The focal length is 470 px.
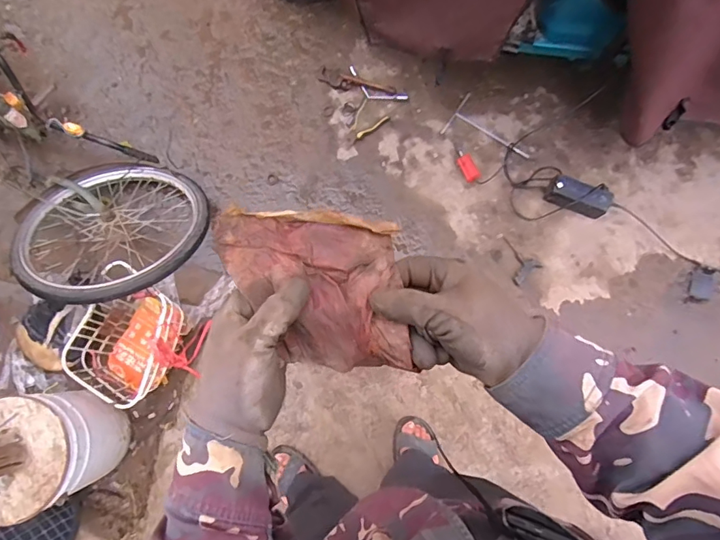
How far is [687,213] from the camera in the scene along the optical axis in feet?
5.347

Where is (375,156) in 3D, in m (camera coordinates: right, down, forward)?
(0.047, -0.388, 1.644)

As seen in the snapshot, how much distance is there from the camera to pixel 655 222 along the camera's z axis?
161.7 cm

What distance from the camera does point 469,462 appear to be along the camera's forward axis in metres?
1.315

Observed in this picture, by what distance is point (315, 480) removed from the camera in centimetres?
118.9

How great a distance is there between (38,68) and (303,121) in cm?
97.9

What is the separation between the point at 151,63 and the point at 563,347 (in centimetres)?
175.7

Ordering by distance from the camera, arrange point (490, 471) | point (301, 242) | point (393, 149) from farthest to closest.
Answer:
point (393, 149), point (490, 471), point (301, 242)

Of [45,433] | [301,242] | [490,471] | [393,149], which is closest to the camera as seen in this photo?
[301,242]

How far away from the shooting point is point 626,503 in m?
0.345

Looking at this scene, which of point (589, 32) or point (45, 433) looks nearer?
point (45, 433)

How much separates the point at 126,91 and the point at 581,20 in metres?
1.446

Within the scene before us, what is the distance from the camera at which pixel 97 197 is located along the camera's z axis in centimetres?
145.0

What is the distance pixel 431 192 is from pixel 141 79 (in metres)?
1.091

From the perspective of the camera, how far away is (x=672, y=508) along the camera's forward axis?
32.9 centimetres

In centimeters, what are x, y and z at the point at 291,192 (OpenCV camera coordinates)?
(-24.4, -26.8, 163.3)

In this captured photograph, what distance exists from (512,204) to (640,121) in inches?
16.22

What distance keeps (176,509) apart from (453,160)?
1499 mm

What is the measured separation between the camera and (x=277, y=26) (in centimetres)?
169.8

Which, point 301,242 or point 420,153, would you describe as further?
point 420,153

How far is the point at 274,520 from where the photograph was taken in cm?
39.1

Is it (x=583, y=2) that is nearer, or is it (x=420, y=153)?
(x=583, y=2)

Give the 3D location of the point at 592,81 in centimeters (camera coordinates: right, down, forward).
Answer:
(73.9, -60.4, 160.8)
